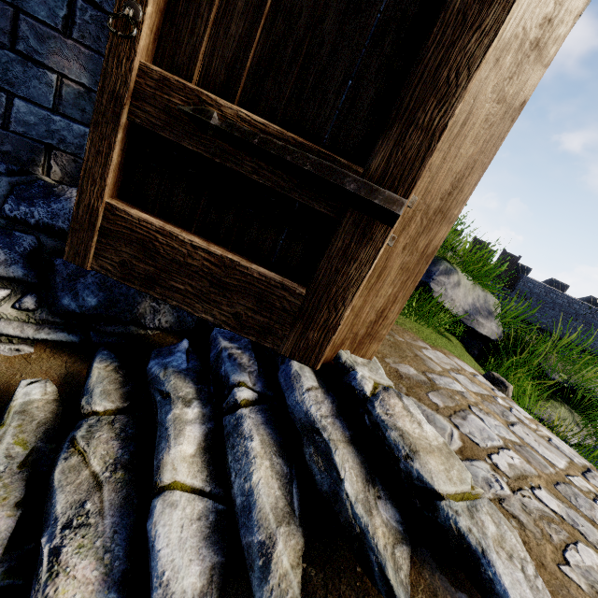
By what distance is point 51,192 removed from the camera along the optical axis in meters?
1.72

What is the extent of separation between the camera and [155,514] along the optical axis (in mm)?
1089

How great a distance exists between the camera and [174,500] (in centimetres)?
114

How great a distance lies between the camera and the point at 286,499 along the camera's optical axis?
120 cm

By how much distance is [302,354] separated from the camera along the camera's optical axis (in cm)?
148

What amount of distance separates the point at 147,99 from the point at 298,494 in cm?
174

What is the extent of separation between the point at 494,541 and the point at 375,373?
2.93 feet

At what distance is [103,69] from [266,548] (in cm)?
188

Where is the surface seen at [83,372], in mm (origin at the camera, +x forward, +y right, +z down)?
(1652, -1190, 405)

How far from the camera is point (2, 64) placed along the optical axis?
4.94ft

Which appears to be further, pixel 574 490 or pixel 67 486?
pixel 574 490

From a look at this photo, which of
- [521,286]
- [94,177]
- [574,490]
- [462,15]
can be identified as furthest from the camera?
[521,286]

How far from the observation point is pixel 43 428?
140 cm

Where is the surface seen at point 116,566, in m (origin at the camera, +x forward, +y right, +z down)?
(1.03, -0.63, 0.93)

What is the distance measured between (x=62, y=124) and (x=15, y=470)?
176 centimetres

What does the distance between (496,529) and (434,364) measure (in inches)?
59.9

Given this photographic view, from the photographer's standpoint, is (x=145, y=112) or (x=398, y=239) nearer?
(x=145, y=112)

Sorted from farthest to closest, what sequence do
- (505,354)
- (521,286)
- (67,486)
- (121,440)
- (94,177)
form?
(521,286)
(505,354)
(121,440)
(94,177)
(67,486)

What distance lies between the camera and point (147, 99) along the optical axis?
1208mm

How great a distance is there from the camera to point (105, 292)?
5.61ft

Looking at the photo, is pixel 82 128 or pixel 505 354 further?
pixel 505 354

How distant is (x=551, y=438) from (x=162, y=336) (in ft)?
9.64

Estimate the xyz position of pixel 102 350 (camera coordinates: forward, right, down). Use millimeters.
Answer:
(1739, -1144, 302)
